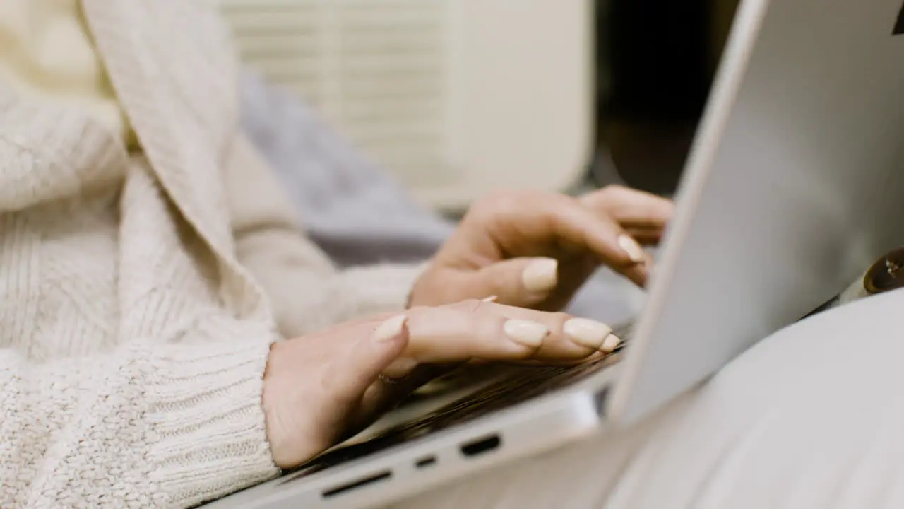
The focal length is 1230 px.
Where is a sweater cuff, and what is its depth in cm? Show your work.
Pixel: (209, 416)
Edge pixels: (196, 503), (232, 322)
Size in pixels = √((232 − 196)² + (503 − 322)²) = 185 px
True size ≈ 8.8 cm
Distance = focal length × true size / size in pixels = 1230 × 8.8 / 185 = 58.5 cm
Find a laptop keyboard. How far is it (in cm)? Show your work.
Pixel: (470, 408)
Edge pixels: (286, 479), (630, 332)
Size in pixels = √((630 − 286)² + (479 − 332)²) = 374 px
True size ≈ 16.4 cm
Distance = focal length × true size / size in pixels = 1230 × 16.4 / 374 = 53.9 cm
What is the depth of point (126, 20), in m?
0.766
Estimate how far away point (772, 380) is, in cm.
50.9
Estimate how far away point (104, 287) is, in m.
0.697
